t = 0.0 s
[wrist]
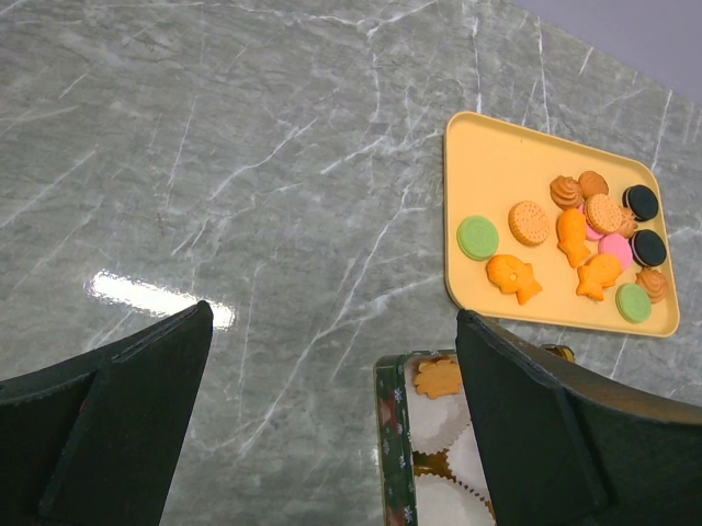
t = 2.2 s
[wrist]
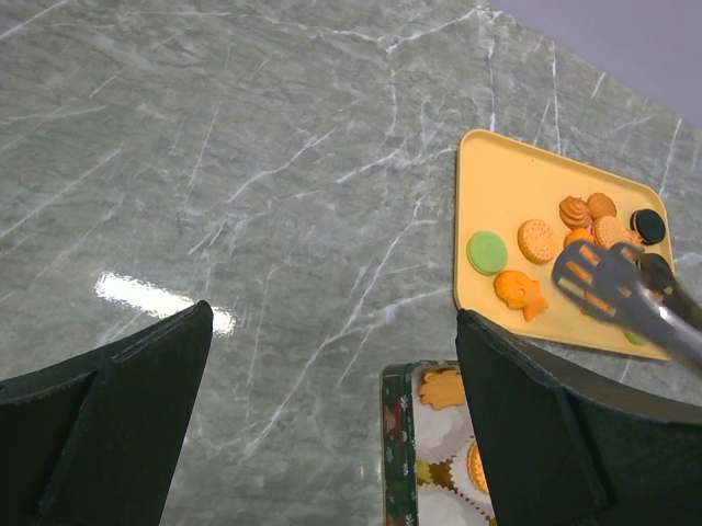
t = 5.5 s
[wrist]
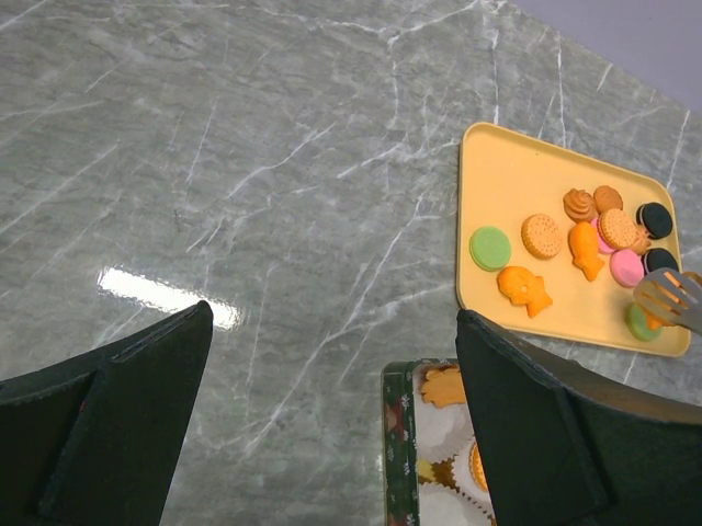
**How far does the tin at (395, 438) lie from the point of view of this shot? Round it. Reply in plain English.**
The camera's distance to the tin at (395, 438) comes out to 0.33 m.

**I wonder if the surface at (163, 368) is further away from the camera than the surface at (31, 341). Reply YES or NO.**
NO

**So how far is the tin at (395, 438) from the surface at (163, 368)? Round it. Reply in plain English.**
The real-world distance between the tin at (395, 438) and the surface at (163, 368) is approximately 0.26 m.

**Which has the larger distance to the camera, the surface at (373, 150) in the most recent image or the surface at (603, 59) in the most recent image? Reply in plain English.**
Between the surface at (373, 150) in the most recent image and the surface at (603, 59) in the most recent image, the one lying at greater depth is the surface at (603, 59) in the most recent image.

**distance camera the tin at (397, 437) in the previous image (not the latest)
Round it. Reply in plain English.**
The camera sees the tin at (397, 437) in the previous image (not the latest) at a depth of 0.33 m.

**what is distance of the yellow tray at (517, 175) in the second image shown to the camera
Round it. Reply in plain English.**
The depth of the yellow tray at (517, 175) in the second image shown is 0.49 m.

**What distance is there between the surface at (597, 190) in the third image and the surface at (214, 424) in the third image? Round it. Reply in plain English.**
Taking depth into account, the surface at (597, 190) in the third image and the surface at (214, 424) in the third image are 0.48 m apart.

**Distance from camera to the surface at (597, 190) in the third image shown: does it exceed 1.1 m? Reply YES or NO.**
NO

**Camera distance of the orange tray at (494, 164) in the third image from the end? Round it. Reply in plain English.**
The orange tray at (494, 164) in the third image from the end has a depth from the camera of 0.47 m.

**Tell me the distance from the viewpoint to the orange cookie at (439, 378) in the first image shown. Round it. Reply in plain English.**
The camera depth at the orange cookie at (439, 378) in the first image shown is 0.36 m.

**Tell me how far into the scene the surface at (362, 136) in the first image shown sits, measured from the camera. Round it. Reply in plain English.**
The distance from the camera to the surface at (362, 136) in the first image shown is 0.42 m.

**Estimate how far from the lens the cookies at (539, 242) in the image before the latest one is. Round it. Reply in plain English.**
Looking through the camera, the cookies at (539, 242) in the image before the latest one is about 0.46 m away.

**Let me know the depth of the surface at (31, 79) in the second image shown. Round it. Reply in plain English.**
From where the picture was taken, the surface at (31, 79) in the second image shown is about 0.34 m away.

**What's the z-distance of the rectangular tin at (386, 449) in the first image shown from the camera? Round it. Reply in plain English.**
The rectangular tin at (386, 449) in the first image shown lies at roughly 0.34 m from the camera.

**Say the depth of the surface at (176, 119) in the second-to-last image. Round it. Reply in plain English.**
The depth of the surface at (176, 119) in the second-to-last image is 0.37 m.

